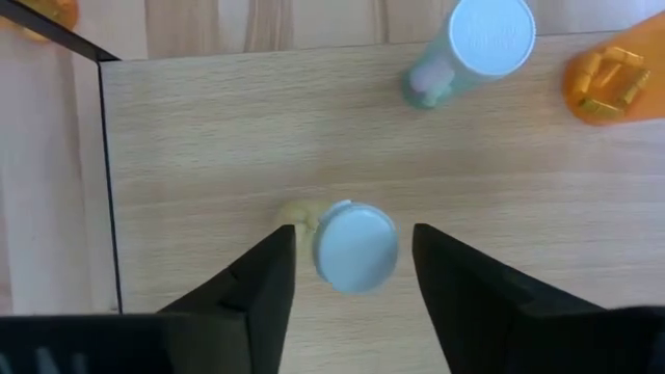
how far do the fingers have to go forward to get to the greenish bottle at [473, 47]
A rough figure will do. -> 12 mm
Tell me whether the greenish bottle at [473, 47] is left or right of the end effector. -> right
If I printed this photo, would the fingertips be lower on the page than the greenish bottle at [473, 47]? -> yes
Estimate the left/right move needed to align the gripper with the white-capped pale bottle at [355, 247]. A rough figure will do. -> 3 mm left
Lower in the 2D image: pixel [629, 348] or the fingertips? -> pixel [629, 348]
